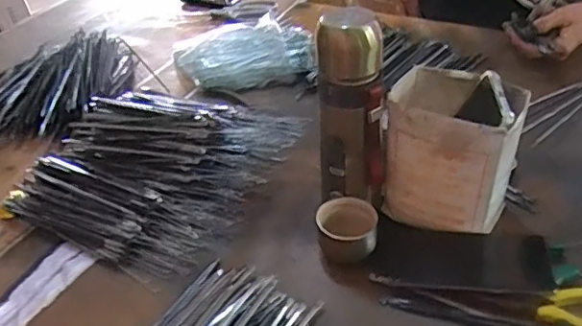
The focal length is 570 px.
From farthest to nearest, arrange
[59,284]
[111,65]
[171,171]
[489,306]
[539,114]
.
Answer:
1. [111,65]
2. [539,114]
3. [171,171]
4. [59,284]
5. [489,306]

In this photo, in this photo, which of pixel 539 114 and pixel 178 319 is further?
pixel 539 114

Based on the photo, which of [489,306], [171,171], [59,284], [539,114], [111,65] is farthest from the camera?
[111,65]

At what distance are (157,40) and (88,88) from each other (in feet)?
0.84

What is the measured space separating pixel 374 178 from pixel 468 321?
17.0cm

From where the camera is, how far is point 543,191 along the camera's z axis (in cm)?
68.1

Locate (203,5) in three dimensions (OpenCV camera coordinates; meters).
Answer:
(-0.173, -0.311, 1.127)

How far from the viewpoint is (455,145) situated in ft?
1.76

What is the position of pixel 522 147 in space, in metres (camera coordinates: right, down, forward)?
(0.300, -0.021, 0.741)

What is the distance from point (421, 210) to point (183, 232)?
261 millimetres

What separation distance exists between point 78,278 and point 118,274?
0.148 ft

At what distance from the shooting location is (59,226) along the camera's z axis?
2.181 feet

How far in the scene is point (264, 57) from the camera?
2.960 ft

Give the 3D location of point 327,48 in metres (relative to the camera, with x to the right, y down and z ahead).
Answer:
(0.034, -0.107, 0.531)

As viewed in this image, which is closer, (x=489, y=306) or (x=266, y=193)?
(x=489, y=306)

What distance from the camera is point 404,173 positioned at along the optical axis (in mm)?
594

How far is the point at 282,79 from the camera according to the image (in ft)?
2.93

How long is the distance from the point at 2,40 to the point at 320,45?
778mm

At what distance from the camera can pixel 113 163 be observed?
27.83 inches

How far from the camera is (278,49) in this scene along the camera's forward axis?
0.91 metres

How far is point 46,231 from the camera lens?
668 mm

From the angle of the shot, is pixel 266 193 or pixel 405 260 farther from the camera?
pixel 266 193

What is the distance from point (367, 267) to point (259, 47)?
452 mm
